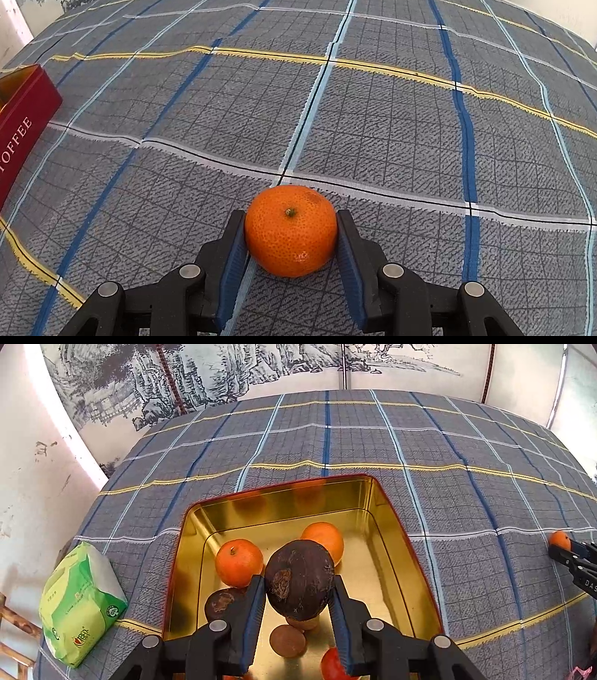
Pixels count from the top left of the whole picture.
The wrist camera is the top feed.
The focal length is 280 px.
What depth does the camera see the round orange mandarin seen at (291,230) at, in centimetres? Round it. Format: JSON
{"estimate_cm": 10}

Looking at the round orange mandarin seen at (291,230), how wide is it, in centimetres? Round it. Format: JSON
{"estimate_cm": 4}

